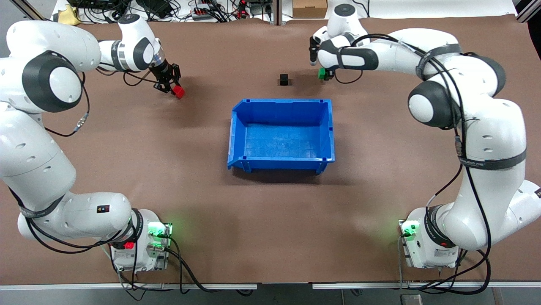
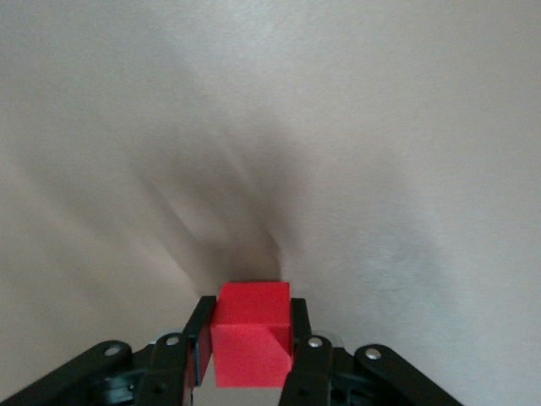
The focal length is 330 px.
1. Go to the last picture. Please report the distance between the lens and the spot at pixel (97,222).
About 172 mm.
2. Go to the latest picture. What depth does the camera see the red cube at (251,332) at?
About 135 mm.
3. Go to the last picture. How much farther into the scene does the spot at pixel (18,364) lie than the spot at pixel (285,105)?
About 45 mm.
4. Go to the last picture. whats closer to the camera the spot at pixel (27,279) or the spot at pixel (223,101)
The spot at pixel (223,101).
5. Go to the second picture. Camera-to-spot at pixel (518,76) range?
About 144 mm.
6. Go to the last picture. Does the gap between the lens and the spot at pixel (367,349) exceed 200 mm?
No.
